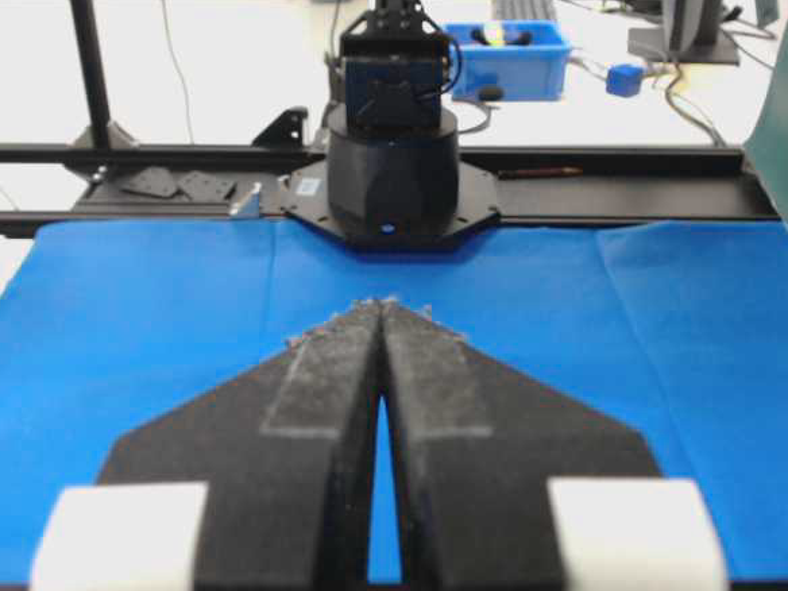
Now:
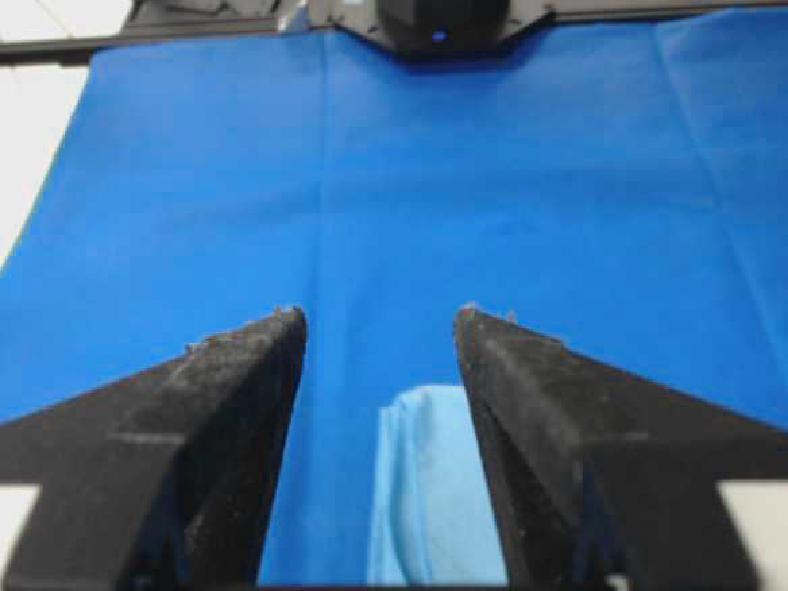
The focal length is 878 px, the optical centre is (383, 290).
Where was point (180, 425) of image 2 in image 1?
on the gripper
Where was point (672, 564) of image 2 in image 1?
on the gripper
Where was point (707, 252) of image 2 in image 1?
hidden
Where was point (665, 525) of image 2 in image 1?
on the gripper
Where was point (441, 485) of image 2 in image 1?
out of view
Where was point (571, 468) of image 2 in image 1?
on the gripper
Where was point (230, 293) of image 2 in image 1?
hidden
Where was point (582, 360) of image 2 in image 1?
on the gripper
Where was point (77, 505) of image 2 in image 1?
on the gripper
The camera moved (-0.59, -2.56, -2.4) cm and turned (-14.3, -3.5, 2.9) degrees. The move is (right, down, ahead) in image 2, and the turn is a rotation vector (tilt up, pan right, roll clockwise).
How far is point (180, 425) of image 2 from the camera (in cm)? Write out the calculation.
In image 1: it moves with the camera, so can't triangulate
Estimated depth ≈ 9.2 cm
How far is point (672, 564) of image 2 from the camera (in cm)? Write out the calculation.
In image 1: it moves with the camera, so can't triangulate
Estimated depth ≈ 7.6 cm
